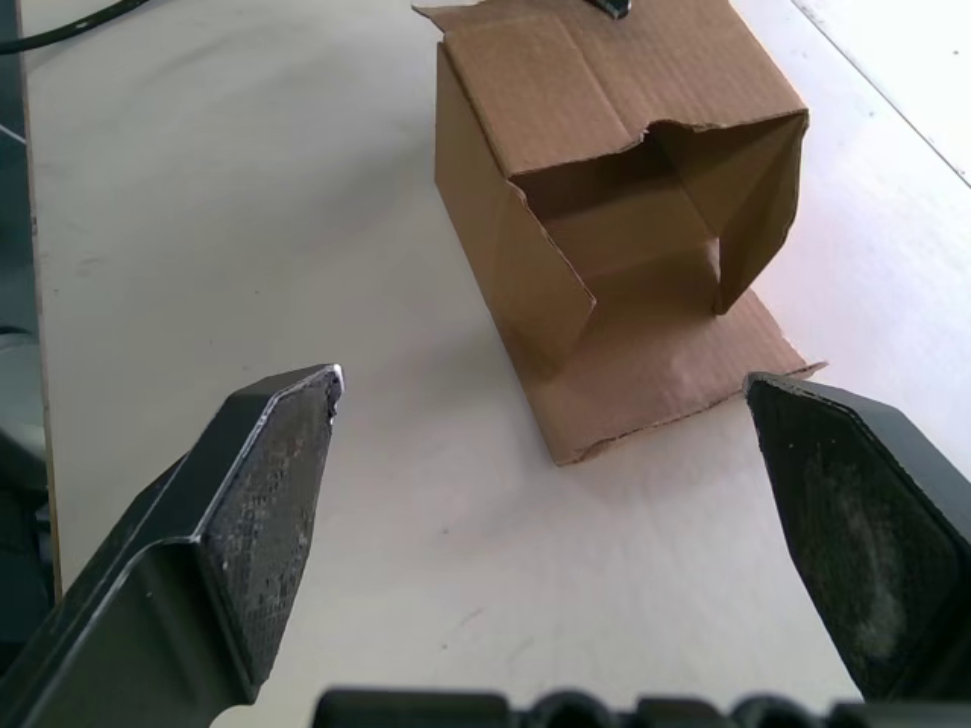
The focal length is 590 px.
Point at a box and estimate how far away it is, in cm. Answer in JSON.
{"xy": [578, 102], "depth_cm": 17.4}
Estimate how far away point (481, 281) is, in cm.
20.9
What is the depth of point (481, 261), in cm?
20.4
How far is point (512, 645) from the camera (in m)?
0.156
